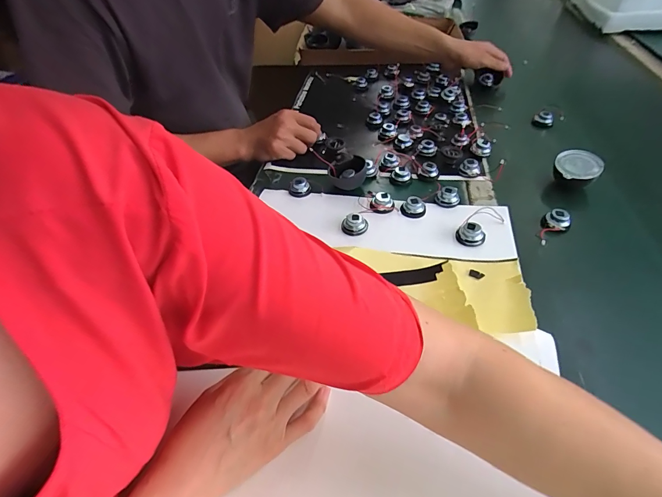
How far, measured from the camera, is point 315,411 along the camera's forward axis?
0.32 metres

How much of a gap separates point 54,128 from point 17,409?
0.14m

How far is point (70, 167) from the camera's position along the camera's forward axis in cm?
15.4

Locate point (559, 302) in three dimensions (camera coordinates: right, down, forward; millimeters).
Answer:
(310, 74, 482)

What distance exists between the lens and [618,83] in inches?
41.21

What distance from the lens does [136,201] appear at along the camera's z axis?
6.42 inches

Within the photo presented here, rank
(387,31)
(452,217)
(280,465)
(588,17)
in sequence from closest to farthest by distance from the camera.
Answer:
(280,465) < (452,217) < (387,31) < (588,17)

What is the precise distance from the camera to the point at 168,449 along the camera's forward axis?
0.27 m

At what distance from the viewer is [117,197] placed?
15.8 cm

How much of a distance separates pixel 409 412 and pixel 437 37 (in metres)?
0.81

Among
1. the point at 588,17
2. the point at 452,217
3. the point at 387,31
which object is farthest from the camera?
the point at 588,17

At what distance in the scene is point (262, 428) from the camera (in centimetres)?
28.9

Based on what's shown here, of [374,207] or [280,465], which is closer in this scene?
[280,465]

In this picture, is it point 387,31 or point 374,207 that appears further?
point 387,31

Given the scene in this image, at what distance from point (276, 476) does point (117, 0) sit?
0.66m

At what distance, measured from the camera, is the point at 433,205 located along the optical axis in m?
0.53

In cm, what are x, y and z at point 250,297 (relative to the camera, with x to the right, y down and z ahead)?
(-4.2, 2.6, 18.7)

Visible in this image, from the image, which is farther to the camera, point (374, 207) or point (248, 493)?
point (374, 207)

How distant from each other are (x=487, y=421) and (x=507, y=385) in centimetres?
2.6

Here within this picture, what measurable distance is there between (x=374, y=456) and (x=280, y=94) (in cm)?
128.3

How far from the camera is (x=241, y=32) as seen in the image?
807mm

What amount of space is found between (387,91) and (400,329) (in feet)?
2.41

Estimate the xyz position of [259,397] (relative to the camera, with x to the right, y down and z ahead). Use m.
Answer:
(-0.059, 0.124, 0.298)
